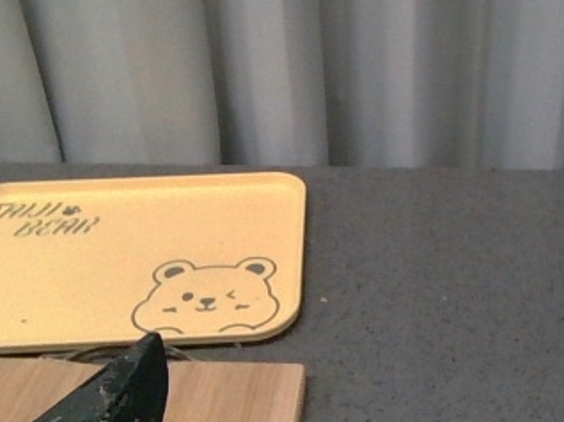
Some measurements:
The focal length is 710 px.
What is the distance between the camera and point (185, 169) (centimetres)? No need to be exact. 73 centimetres
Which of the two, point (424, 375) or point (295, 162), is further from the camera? point (295, 162)
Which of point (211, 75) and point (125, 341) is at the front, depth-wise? point (125, 341)
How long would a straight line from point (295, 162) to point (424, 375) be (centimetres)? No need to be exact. 33 centimetres
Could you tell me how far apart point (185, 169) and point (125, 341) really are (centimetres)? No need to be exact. 27 centimetres
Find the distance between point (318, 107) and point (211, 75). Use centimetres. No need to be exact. 11 centimetres
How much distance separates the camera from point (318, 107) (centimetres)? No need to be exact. 71 centimetres
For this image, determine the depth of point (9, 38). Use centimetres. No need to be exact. 69 centimetres
